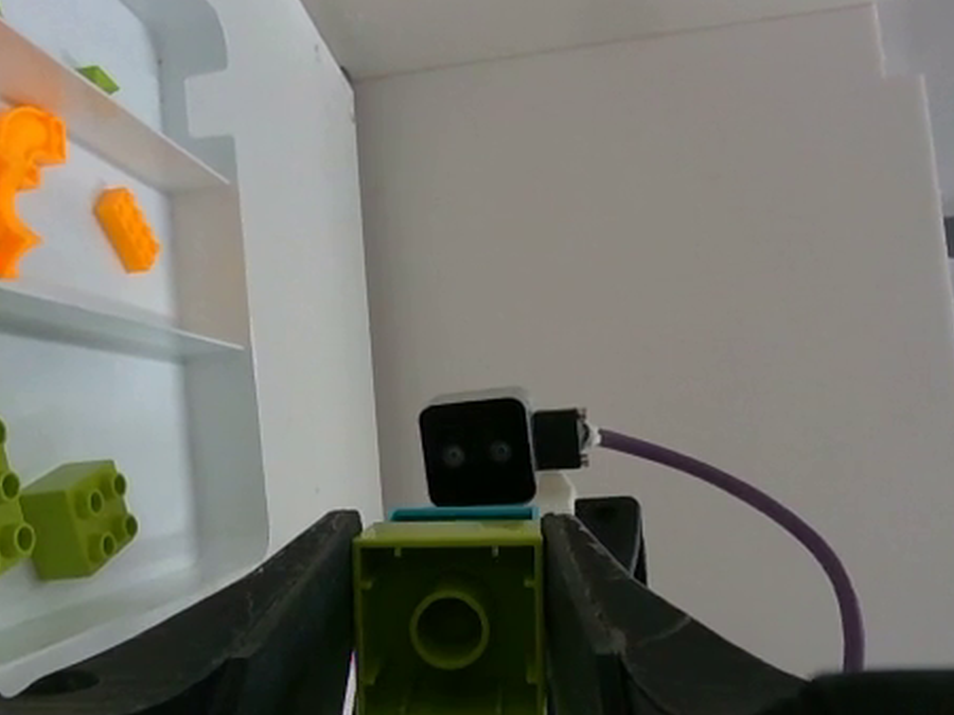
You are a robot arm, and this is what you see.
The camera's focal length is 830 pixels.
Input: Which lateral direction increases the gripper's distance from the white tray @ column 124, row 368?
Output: right
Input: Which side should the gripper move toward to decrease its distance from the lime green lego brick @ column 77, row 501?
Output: left
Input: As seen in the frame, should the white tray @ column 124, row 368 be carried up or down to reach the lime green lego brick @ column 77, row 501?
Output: down
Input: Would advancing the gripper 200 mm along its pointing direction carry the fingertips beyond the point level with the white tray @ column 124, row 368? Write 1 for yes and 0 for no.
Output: 1
